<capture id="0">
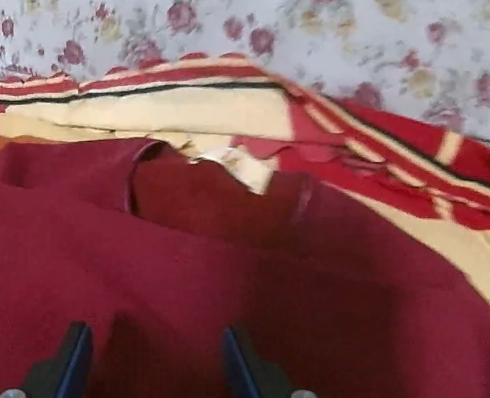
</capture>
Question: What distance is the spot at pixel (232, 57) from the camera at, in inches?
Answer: 10.0 in

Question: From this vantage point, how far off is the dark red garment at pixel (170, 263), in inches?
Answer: 6.1 in

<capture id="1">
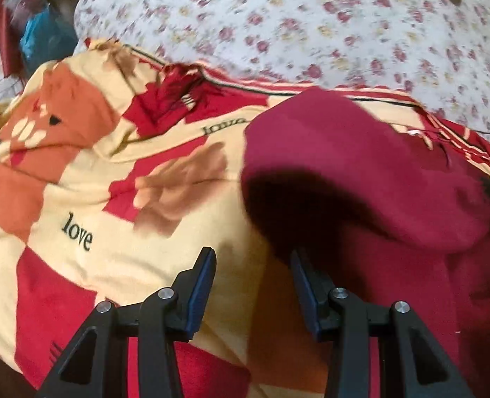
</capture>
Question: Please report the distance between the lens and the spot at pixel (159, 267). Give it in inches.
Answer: 5.4 in

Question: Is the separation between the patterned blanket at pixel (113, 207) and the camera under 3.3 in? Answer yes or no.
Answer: no

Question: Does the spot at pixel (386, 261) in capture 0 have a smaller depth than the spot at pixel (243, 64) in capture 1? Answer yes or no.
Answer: yes

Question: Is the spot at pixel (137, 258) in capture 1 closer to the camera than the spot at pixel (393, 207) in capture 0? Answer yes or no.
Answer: yes

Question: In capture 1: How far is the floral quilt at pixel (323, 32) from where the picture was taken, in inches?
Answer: 10.0 in

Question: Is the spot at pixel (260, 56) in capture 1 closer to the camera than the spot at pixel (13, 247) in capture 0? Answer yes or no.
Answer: no

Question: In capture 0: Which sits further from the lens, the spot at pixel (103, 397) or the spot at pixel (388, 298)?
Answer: the spot at pixel (388, 298)

